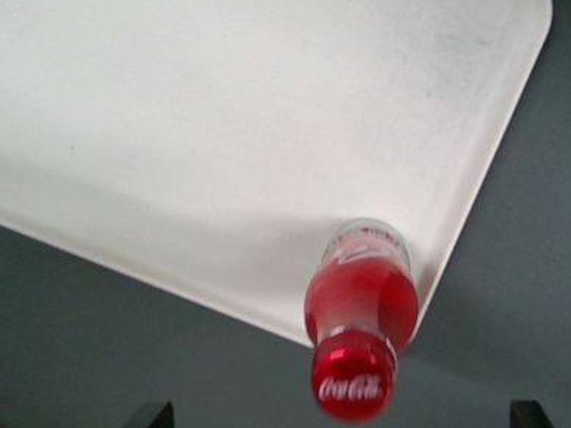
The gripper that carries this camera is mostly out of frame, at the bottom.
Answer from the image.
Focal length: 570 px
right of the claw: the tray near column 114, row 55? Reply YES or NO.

NO

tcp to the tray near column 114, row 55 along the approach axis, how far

Close to 204 mm.

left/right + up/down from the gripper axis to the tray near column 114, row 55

Move 147 mm left and 126 mm up.

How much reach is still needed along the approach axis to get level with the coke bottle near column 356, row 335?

54 mm more.

